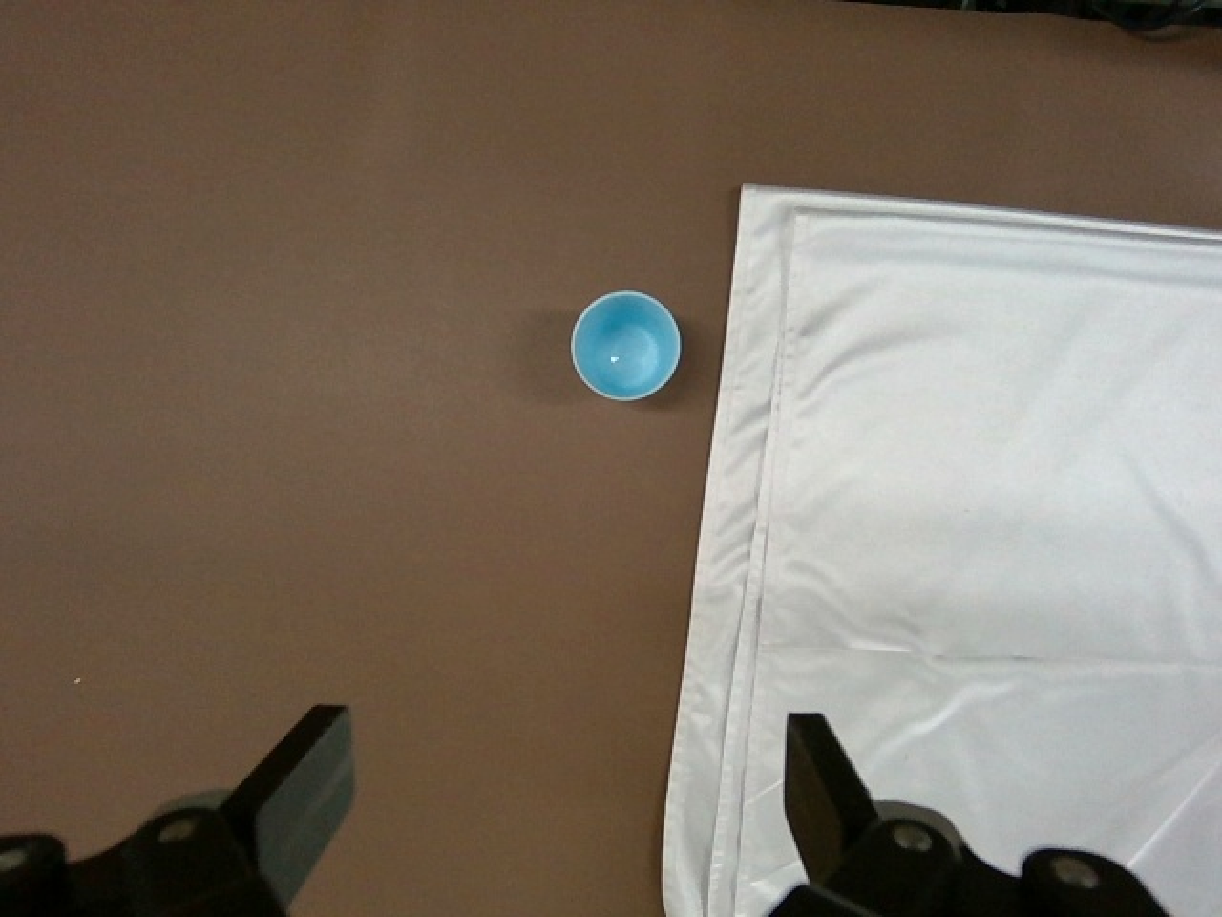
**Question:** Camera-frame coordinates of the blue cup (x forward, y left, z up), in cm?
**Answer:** (60.1, -0.7, 10.6)

